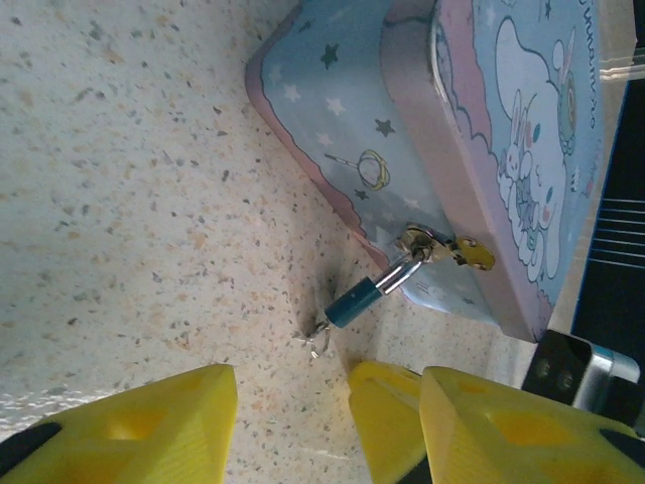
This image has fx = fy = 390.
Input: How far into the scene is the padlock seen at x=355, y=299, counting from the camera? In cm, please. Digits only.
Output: 16.7
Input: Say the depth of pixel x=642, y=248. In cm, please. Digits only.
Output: 62.9
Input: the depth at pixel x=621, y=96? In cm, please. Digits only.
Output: 63.8
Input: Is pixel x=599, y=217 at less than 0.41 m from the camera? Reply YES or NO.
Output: NO
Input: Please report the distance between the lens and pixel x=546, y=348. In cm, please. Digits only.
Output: 19.5
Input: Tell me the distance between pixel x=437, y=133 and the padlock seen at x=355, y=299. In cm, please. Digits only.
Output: 8.4
